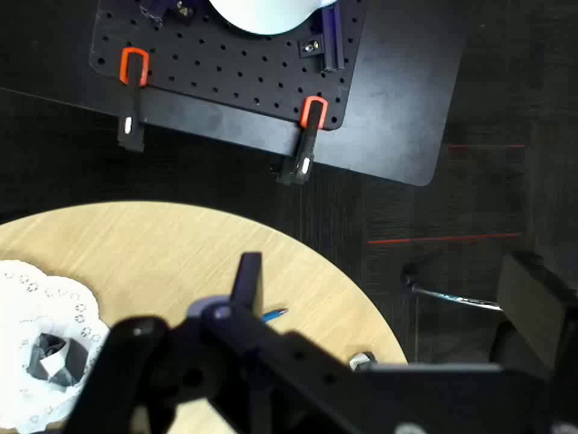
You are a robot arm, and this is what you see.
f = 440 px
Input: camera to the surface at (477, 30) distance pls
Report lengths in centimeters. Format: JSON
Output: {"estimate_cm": 144.9}
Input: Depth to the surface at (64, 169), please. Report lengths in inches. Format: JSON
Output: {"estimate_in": 48.8}
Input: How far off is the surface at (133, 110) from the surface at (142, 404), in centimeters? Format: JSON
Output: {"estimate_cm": 43.7}
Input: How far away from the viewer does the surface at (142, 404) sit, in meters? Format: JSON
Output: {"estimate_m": 0.087}
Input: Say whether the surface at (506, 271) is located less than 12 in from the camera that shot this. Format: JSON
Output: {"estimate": true}
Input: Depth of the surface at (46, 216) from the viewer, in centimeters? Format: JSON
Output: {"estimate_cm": 57.2}
